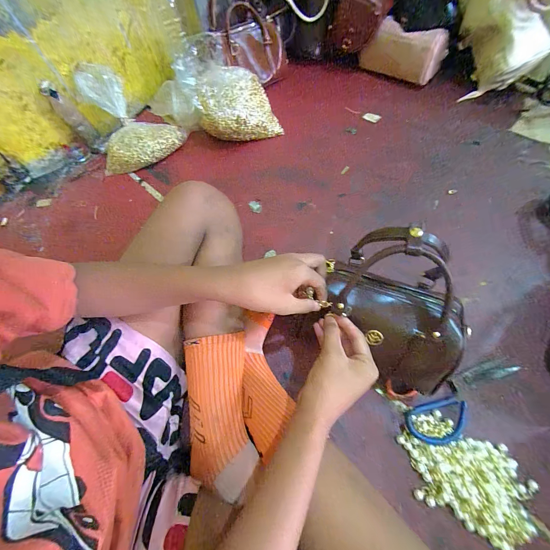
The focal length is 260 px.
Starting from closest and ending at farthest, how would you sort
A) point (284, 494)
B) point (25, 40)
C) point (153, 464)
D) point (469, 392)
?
point (284, 494) → point (153, 464) → point (469, 392) → point (25, 40)

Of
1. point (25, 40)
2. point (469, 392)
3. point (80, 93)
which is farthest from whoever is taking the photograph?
point (80, 93)

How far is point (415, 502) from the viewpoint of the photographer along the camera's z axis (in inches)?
15.17

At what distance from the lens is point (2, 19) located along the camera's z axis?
0.600m

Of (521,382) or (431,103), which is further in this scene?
(431,103)

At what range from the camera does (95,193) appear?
76.3cm

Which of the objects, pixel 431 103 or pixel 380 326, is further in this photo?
pixel 431 103

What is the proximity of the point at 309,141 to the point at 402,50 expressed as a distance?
0.371 m

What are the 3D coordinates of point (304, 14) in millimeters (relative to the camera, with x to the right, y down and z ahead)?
(93, -808, 819)

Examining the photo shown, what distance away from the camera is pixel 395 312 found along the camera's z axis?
0.357 m

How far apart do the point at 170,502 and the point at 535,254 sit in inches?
30.19

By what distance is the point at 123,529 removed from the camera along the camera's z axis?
26.4cm

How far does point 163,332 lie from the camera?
0.402 meters

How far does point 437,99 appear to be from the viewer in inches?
30.94

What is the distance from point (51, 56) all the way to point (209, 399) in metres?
0.911

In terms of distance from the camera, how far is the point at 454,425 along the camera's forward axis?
1.322 ft

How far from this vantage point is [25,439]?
193 mm

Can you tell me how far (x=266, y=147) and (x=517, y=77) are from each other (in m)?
0.704

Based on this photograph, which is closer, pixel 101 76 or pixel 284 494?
pixel 284 494

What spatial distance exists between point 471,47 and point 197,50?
77.3 cm

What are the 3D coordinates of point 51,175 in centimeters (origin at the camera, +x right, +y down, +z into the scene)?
(-66.3, -29.5, 78.6)

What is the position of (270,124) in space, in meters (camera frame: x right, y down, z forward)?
(-0.012, -0.424, 0.746)
